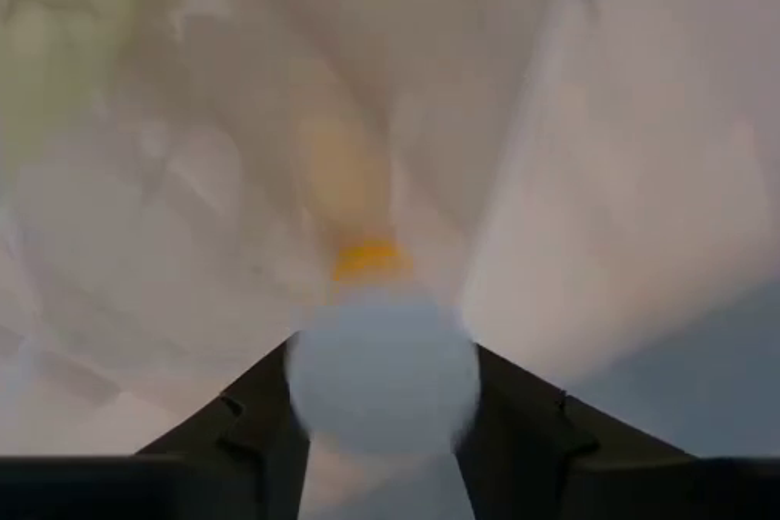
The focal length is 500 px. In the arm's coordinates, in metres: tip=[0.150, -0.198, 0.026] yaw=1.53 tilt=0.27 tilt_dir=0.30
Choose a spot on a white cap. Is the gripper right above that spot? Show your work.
White cap: pixel (383, 369)
Spot straight below the gripper: (363, 259)
Offset right in the image ~ -0.007 m, ignoring height (the point only appears right of the landing spot because of the viewpoint)
Offset up in the image ~ 0.024 m, ignoring height (the point only appears below the landing spot because of the viewpoint)
Image right, in the arm's axes = (cos(yaw), sin(yaw)) = (cos(1.53), sin(1.53)) = (0.041, 0.999)
Image up, in the arm's axes = (-sin(yaw), cos(yaw)) = (-0.999, 0.041)
Move = offset right * image right + offset up * image up = -0.007 * (0.041, 0.999) + 0.024 * (-0.999, 0.041) = (-0.024, -0.006) m
Goal = tip + move = (0.150, -0.198) + (-0.024, -0.006) = (0.126, -0.204) m
Distance to move = sqrt((-0.024)**2 + (-0.006)**2) = 0.025 m
Lined up (within 0.02 m)? 0.025 >= 0.02, so no
